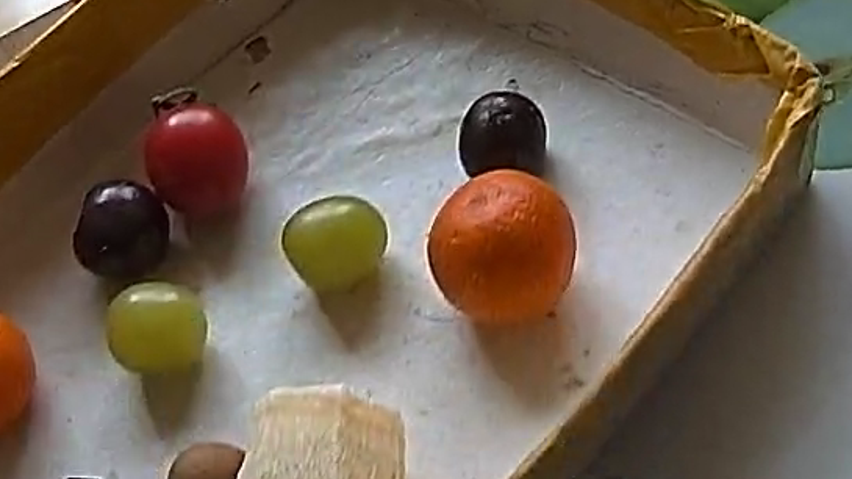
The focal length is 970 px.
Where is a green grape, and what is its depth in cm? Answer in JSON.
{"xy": [158, 321], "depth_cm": 23.9}
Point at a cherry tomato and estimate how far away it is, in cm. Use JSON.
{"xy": [193, 144], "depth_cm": 26.4}
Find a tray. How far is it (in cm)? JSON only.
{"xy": [340, 3], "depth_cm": 31.6}
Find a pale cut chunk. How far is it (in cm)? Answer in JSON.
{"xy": [322, 476], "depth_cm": 18.8}
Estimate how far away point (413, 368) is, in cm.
23.4
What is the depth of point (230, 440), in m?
0.235
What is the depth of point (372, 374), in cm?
23.6
